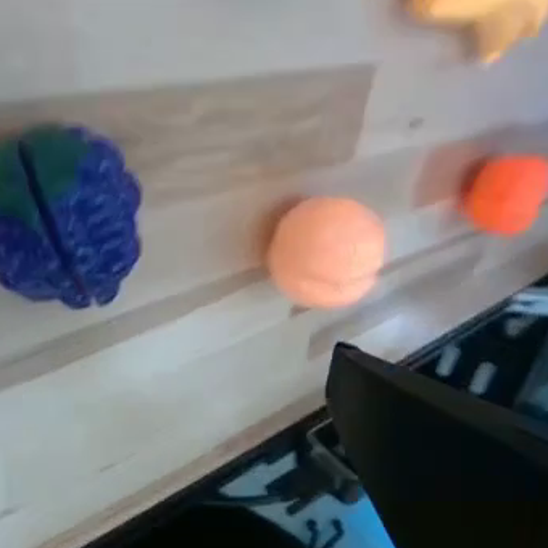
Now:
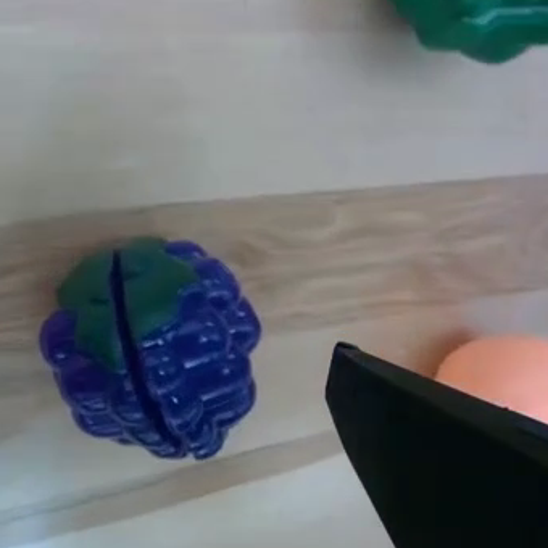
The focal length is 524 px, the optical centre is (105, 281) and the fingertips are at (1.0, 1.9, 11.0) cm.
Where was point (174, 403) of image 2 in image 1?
[81, 255]
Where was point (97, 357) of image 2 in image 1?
[16, 220]
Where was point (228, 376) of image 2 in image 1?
[120, 230]
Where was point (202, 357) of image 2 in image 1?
[100, 215]
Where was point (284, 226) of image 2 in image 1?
[154, 113]
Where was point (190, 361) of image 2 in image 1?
[92, 219]
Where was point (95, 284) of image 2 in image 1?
[6, 165]
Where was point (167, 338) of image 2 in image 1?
[72, 202]
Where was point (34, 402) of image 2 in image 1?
out of view
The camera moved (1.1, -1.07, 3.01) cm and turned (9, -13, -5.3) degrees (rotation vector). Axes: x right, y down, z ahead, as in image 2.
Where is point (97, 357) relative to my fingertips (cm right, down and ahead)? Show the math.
Match in image 1: (16, 220)
Lens distortion: small
With the camera's turn undone = (16, 220) rotated by (-9, 13, 5.3) degrees = (138, 301)
Parallax in y = 301 - 357 = -56 px
Pixels from centre = 301 - 281 = 20 px
Depth = (focal length * move down - pixels from centre * move ahead) / parallax = (524 * (-1.07) - 20 * 3.01) / (-56) = (-560.68 - 60.2) / (-56) = -620.88 / (-56) = 11.1 cm
Right of the camera = (x - centre x) * depth / focal length = (97 - 105) * 11.1 / 524 = -0.2 cm
Down from the camera = (y - centre y) * depth / focal length = (357 - 281) * 11.1 / 524 = 1.6 cm
From the fingertips = (right, down, depth) - fingertips = (-0.2, 1.6, 11.1) - (1.0, 1.9, 11.0) = (-1.2, -0.3, 0.1) cm
Between the fingers? yes
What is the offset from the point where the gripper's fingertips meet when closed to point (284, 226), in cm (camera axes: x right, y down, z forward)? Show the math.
Match in image 1: (154, 113)
Lens distortion: small
With the camera's turn undone = (154, 113) rotated by (-9, 13, 5.3) degrees = (287, 205)
Parallax in y = 205 - 226 = -21 px
Pixels from centre = 205 - 281 = -76 px
Depth = (focal length * move down - pixels from centre * move ahead) / parallax = (524 * (-1.07) - (-76) * 3.01) / (-21) = (-560.68 - (-228.76)) / (-21) = -331.92 / (-21) = 15.8 cm
Right of the camera = (x - centre x) * depth / focal length = (284 - 105) * 15.8 / 524 = 5.4 cm
Down from the camera = (y - centre y) * depth / focal length = (226 - 281) * 15.8 / 524 = -1.7 cm
From the fingertips = (right, down, depth) - fingertips = (5.4, -1.7, 15.8) - (1.0, 1.9, 11.0) = (4.4, -3.6, 4.8) cm
Between the fingers? no
